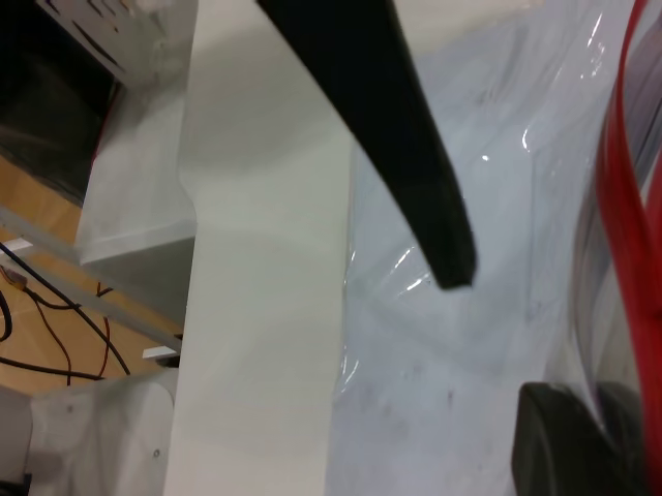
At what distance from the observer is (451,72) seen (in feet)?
1.211

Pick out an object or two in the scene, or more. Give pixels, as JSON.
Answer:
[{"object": "red strip", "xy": [626, 156]}]

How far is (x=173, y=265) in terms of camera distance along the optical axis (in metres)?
1.040

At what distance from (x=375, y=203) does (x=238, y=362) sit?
0.390 ft

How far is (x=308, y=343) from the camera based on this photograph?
1.106 feet

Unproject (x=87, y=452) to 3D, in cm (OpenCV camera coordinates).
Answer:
(-29.1, 24.4, 77.6)

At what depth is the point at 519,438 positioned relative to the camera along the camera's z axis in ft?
0.388

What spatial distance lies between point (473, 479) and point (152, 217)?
84.1 cm

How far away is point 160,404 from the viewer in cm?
75.2

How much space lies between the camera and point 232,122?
44.8cm

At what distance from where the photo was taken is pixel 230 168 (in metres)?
0.428

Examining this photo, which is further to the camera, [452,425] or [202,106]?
[202,106]

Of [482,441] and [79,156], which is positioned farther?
[79,156]

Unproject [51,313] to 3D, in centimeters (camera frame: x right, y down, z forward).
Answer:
(-74.0, 16.3, 171.4)

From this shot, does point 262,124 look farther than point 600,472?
Yes

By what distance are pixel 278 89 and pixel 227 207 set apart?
9.4 centimetres

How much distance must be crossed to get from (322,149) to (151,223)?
0.679m

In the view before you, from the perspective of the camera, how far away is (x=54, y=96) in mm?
1109
